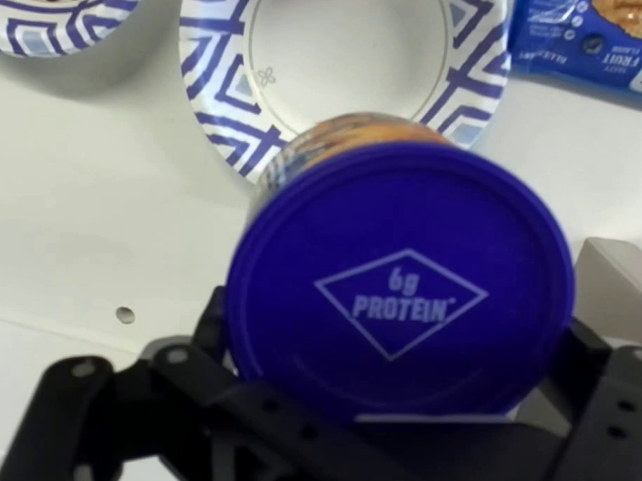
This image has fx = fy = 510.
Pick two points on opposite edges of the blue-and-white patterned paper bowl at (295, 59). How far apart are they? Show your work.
Physical size ≈ 14.5 cm
Edges: (186, 87), (503, 87)
Size in pixels = 503 − 186 = 317 px
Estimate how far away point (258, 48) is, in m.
0.265
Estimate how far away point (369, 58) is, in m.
0.260
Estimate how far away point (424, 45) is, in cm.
25.4
